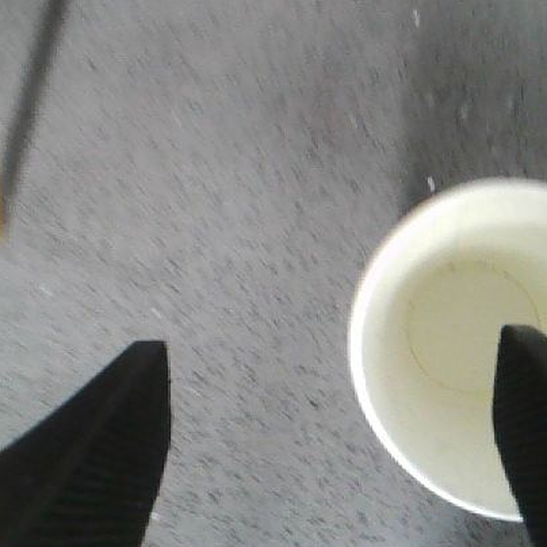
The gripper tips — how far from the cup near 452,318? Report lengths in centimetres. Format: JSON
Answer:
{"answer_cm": 16}
